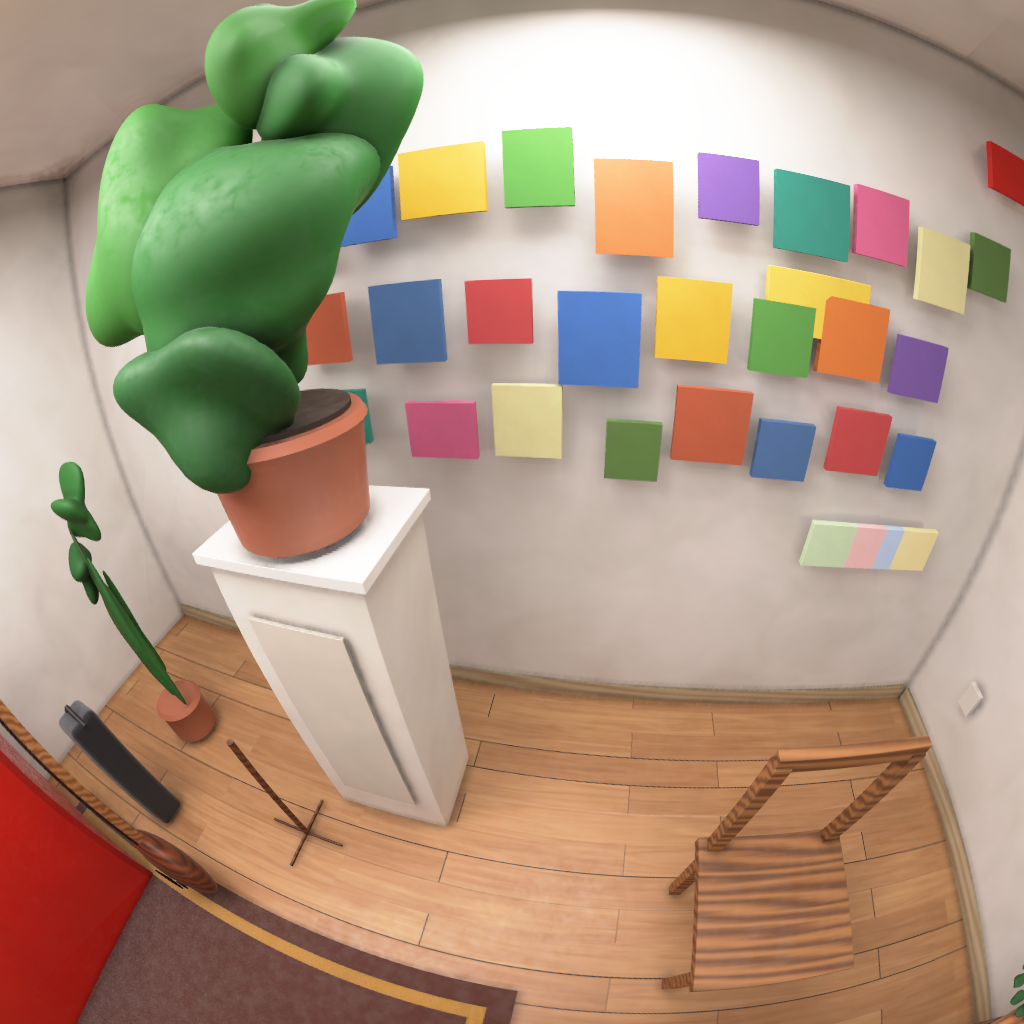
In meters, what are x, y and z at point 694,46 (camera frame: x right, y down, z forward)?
(0.487, -1.243, 0.734)

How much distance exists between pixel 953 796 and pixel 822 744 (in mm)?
721

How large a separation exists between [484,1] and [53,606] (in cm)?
302.7

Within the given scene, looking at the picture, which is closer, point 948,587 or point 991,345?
point 991,345

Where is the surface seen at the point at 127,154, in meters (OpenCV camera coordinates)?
(-0.656, -0.610, 0.432)

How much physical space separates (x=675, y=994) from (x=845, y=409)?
6.182 feet

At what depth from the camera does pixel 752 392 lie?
4.001 ft

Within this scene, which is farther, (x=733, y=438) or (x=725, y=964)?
(x=733, y=438)

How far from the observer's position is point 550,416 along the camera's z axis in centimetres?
131.0

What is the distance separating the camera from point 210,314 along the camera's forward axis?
0.58 metres

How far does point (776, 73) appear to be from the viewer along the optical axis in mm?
716

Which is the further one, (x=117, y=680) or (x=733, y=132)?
(x=117, y=680)

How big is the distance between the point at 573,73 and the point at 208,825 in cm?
288.5

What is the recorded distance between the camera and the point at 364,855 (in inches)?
52.74

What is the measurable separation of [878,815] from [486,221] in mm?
2592

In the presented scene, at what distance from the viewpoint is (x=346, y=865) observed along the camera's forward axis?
1.29m

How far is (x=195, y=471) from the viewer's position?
66.2 cm

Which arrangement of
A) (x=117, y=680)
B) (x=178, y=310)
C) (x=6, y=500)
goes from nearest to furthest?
(x=178, y=310) < (x=6, y=500) < (x=117, y=680)

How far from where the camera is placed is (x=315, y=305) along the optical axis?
0.65 meters

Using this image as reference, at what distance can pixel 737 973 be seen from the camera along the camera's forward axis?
628 mm

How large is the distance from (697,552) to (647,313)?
2.683ft

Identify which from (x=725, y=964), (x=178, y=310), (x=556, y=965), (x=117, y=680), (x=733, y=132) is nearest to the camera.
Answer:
(x=178, y=310)

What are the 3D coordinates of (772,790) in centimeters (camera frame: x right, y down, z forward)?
(53.9, 57.6, 74.5)
